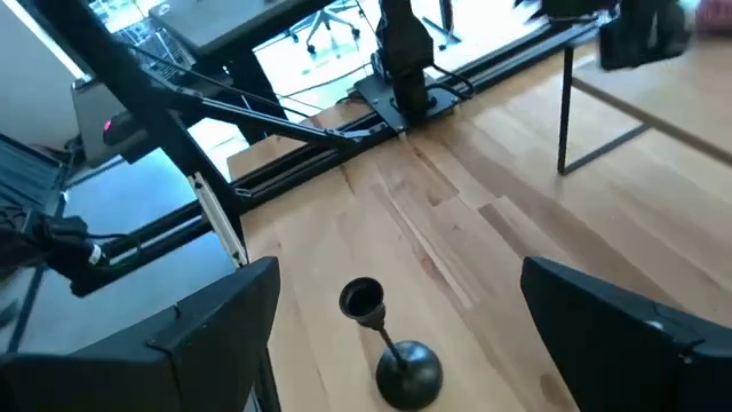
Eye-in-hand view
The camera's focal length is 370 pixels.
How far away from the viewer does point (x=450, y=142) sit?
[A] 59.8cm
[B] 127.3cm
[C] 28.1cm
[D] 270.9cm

A

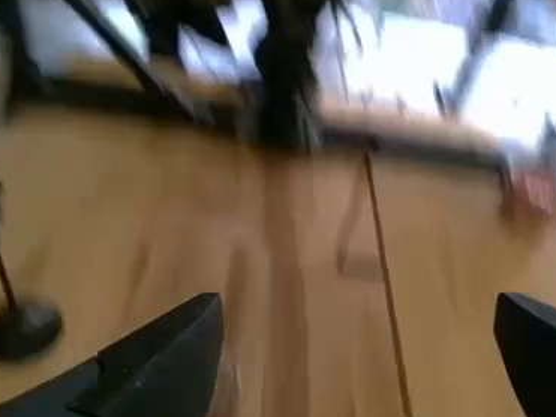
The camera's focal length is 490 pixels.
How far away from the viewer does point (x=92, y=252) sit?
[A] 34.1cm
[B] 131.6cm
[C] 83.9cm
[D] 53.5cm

D

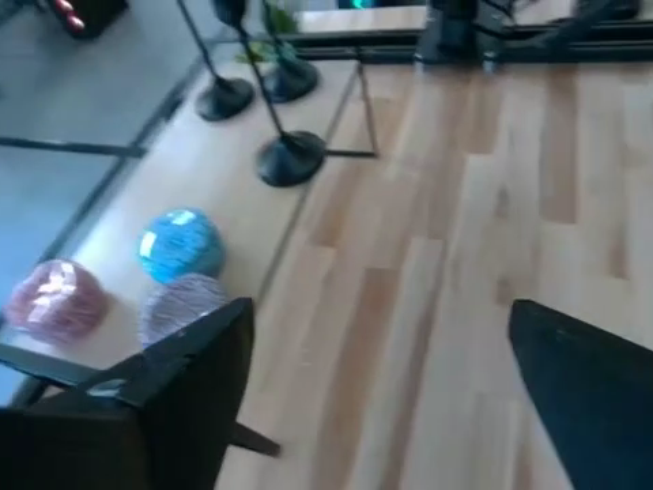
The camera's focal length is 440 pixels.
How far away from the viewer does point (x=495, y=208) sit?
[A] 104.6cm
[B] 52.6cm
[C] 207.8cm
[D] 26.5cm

B

